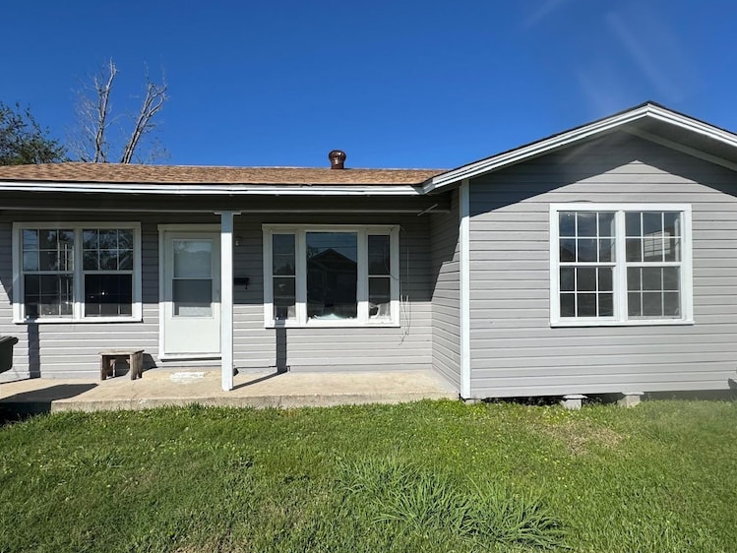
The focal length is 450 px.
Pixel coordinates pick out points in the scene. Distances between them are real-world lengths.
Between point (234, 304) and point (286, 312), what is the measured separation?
0.82 m

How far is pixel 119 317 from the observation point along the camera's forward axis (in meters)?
6.84

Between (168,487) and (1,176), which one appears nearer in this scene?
(168,487)

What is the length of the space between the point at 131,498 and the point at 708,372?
675 cm

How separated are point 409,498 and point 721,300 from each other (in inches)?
207

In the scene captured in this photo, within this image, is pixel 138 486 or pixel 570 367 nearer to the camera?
pixel 138 486

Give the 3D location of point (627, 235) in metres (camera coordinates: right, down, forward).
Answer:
(3.36, -0.53, 5.96)

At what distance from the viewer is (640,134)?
5844mm

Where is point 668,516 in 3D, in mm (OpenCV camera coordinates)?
(2041, 1633, 3154)

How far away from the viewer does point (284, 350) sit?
22.9 ft

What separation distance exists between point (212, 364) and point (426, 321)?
11.4 feet

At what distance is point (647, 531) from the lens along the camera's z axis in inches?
116

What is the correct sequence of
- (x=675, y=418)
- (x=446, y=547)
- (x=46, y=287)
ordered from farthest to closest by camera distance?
(x=46, y=287), (x=675, y=418), (x=446, y=547)

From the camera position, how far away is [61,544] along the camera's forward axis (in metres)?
2.71

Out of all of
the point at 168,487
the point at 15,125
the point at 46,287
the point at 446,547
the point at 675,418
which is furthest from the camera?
the point at 15,125

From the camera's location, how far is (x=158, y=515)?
9.97ft

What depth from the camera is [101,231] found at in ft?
22.4

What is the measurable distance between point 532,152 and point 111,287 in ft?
20.9

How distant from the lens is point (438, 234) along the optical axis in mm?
6835

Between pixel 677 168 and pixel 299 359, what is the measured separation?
5850 millimetres

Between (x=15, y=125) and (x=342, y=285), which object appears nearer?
(x=342, y=285)

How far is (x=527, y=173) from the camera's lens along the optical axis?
580 cm

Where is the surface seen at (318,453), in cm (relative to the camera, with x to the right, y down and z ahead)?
(-47, 165, 420)
